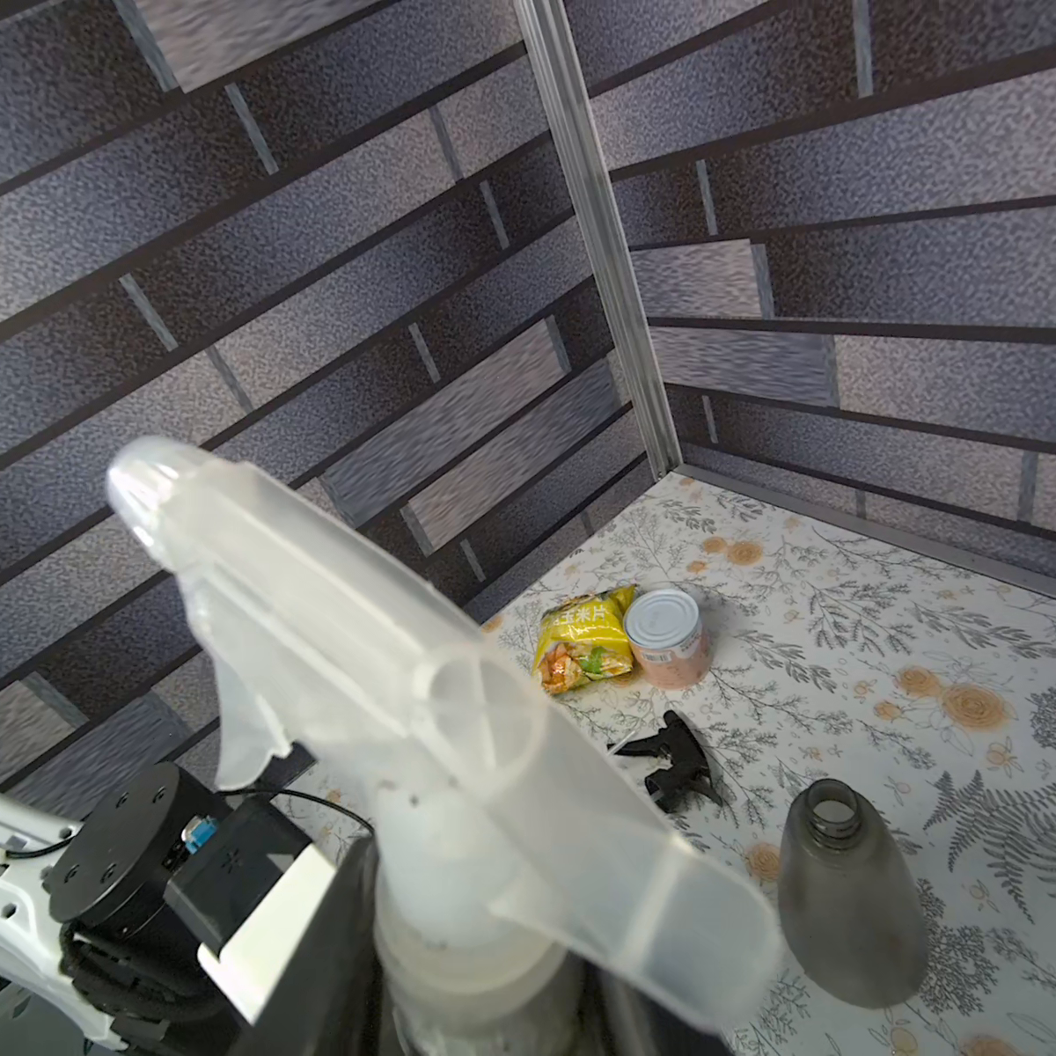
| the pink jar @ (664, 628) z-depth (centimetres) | 58 |
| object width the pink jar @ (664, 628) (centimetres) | 7 |
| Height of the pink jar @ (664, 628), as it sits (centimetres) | 6 |
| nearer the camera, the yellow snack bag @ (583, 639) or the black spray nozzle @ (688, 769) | black spray nozzle |
